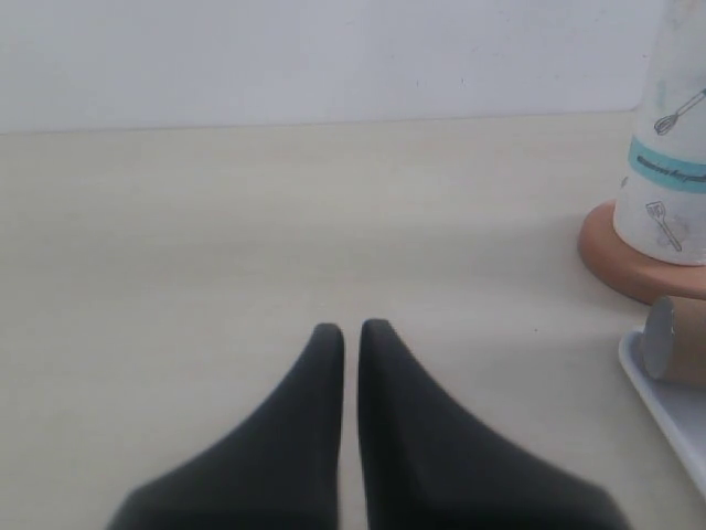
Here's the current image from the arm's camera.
What's the range from the camera to the spot at pixel (611, 109) (m)? Reply in plain English. Answer: From the lens, the spot at pixel (611, 109) is about 0.64 m away.
Does the camera see the spot at pixel (216, 124) from a shorter distance than the spot at pixel (76, 327)? Yes or no? Answer: no
For the spot at pixel (308, 69) and the spot at pixel (339, 513), which is farther from the camera? Reply in plain English. Answer: Between the spot at pixel (308, 69) and the spot at pixel (339, 513), the more distant from the lens is the spot at pixel (308, 69).
Distance, the spot at pixel (76, 327) to the spot at pixel (162, 410) (m)? Reply in plain English. Answer: The direct distance between the spot at pixel (76, 327) and the spot at pixel (162, 410) works out to 0.11 m.
Distance from the spot at pixel (611, 109) to the spot at pixel (308, 69) (m)? Reply in plain English. Answer: A straight line from the spot at pixel (308, 69) to the spot at pixel (611, 109) would be 0.36 m long.
The spot at pixel (340, 277) — depth (m)? Reply in plain English. Answer: Looking through the camera, the spot at pixel (340, 277) is about 0.41 m away.
is the spot at pixel (162, 410) further away than 0.2 m from cam
Yes or no? Answer: yes
